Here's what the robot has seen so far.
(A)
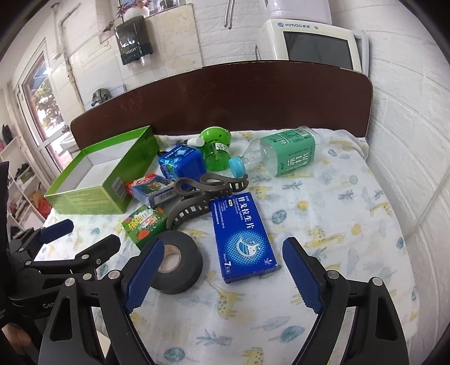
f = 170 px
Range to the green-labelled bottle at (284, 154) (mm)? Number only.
231
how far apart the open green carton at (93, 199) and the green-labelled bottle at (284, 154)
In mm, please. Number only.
314
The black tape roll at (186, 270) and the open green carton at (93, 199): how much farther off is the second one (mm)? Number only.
74
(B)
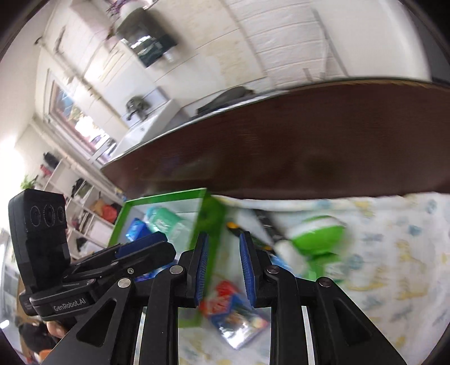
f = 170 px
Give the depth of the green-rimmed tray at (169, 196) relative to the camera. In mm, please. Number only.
312
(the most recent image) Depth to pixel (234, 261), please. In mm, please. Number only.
240
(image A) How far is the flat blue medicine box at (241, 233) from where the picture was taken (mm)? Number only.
182
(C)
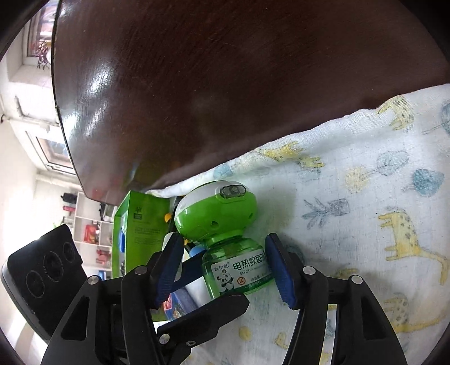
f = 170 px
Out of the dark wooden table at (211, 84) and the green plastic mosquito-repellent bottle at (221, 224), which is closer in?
dark wooden table
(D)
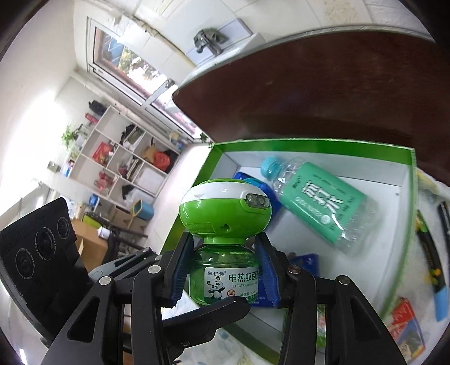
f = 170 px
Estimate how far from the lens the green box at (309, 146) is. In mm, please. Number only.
151
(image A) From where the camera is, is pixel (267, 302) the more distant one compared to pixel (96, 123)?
no
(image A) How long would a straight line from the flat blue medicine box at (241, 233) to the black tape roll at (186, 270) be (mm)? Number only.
71
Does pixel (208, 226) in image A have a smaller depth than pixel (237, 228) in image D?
no
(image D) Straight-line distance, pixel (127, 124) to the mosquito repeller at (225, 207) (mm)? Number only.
2168
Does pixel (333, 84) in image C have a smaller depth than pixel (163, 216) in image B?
yes
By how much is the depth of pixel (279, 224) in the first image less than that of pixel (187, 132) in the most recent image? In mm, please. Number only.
1850
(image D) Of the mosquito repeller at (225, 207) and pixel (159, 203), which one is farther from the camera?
pixel (159, 203)
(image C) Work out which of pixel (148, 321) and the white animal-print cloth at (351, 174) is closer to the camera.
pixel (148, 321)
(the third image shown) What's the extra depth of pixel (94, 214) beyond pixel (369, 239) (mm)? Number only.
1749
